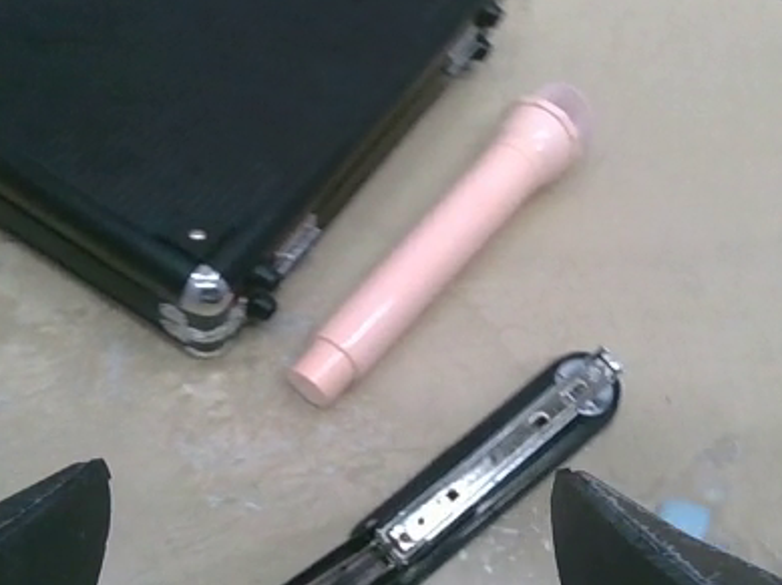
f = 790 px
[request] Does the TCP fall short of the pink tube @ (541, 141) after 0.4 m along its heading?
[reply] No.
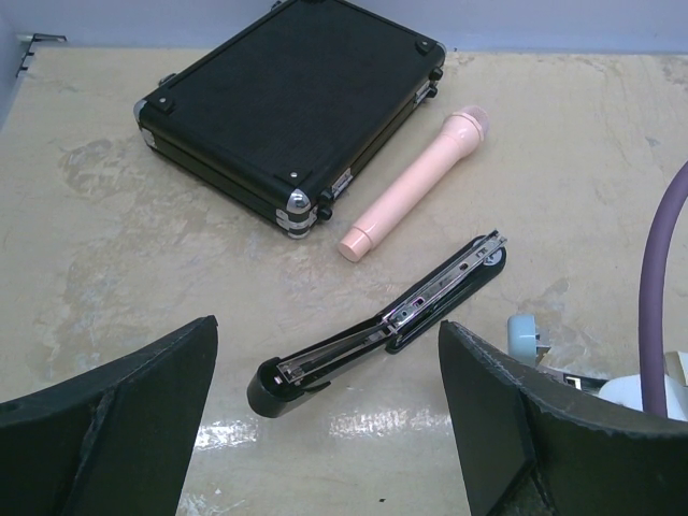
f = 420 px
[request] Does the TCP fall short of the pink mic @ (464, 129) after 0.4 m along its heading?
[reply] No.
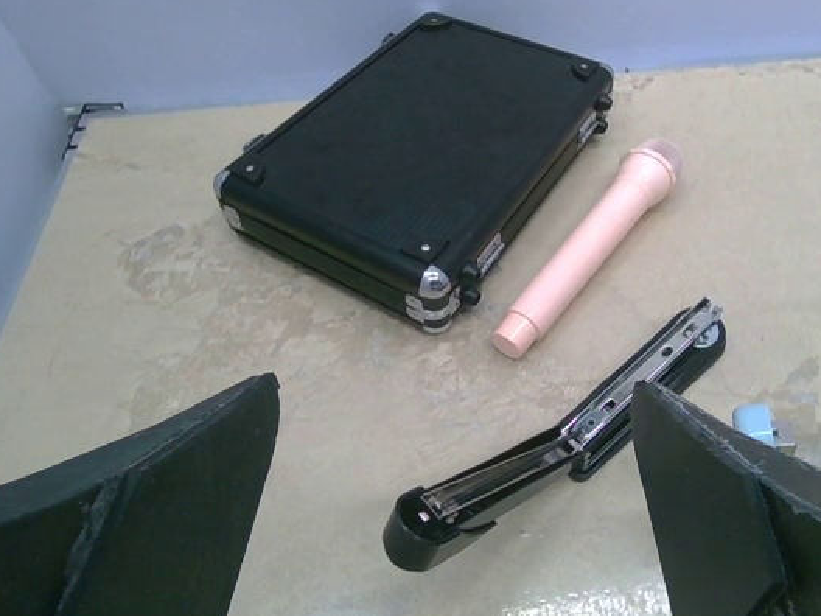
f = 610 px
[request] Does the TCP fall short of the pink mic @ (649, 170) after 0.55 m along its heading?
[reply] No.
